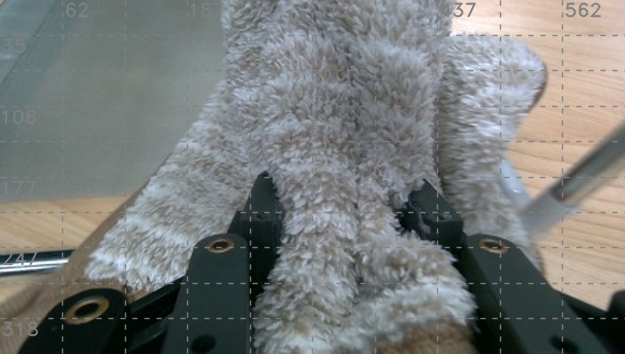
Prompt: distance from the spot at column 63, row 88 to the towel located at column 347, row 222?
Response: 7.2 inches or so.

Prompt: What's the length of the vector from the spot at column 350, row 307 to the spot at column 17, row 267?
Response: 5.1 inches

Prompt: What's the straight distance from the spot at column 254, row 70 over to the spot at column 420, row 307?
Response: Roughly 3.0 inches.

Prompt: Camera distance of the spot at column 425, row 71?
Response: 3.2 inches, roughly.

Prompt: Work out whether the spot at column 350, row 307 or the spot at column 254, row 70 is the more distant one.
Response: the spot at column 254, row 70

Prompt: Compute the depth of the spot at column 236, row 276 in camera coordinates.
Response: I'd estimate 2.4 inches.

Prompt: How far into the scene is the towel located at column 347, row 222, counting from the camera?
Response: It's 3.0 inches away.

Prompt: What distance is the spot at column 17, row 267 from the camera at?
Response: Estimated at 4.7 inches.

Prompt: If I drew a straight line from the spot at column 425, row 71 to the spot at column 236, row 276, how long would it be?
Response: approx 2.6 inches

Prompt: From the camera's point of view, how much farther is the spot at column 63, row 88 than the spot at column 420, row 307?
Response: That's about 4.4 inches.

